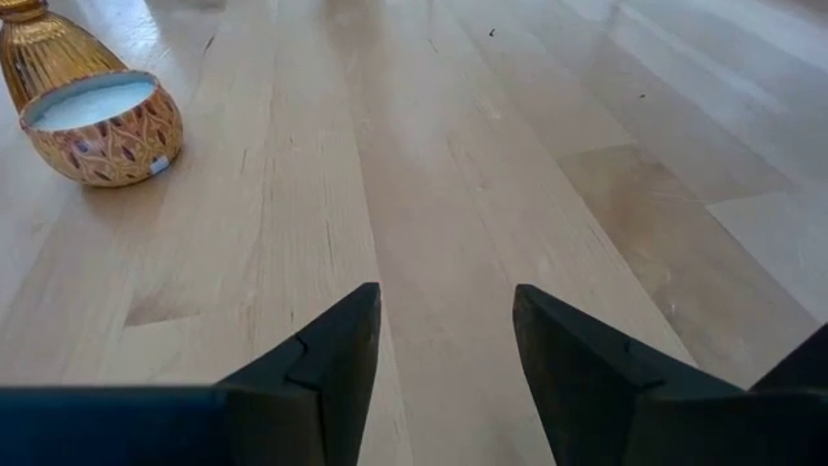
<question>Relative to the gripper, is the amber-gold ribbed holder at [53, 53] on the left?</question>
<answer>yes</answer>
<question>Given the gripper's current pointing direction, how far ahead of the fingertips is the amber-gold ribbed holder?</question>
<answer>144mm</answer>
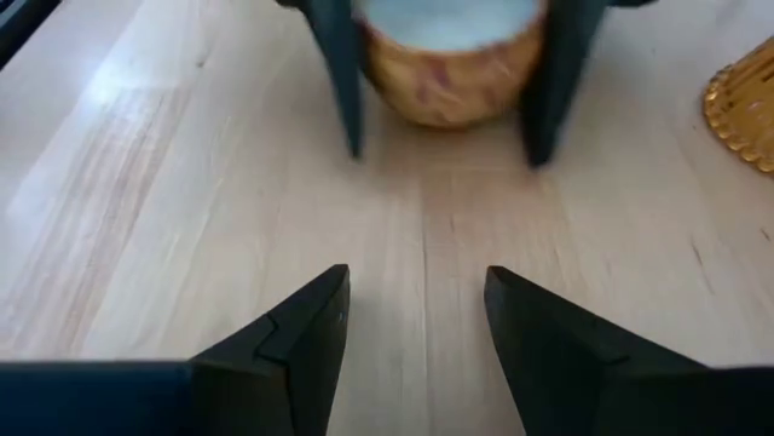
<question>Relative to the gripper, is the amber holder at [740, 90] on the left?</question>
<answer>no</answer>
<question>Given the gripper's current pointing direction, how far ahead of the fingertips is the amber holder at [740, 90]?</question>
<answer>52mm</answer>
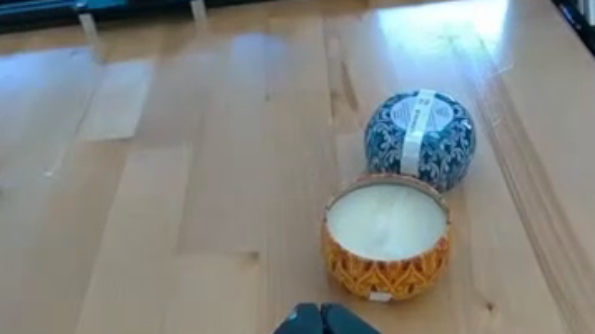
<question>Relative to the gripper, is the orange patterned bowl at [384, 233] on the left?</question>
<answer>no</answer>
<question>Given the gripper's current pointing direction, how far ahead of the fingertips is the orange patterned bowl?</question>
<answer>140mm</answer>
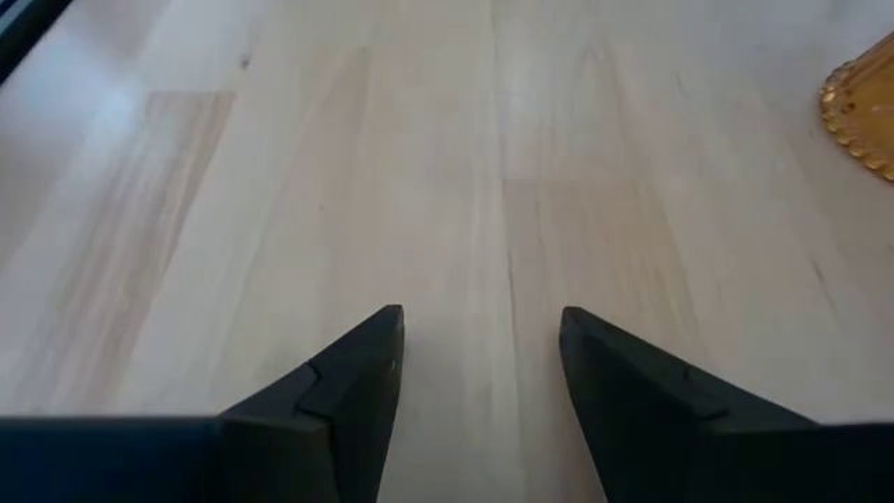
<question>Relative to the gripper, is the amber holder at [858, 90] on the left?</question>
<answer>no</answer>
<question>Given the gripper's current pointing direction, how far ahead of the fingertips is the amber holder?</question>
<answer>58mm</answer>
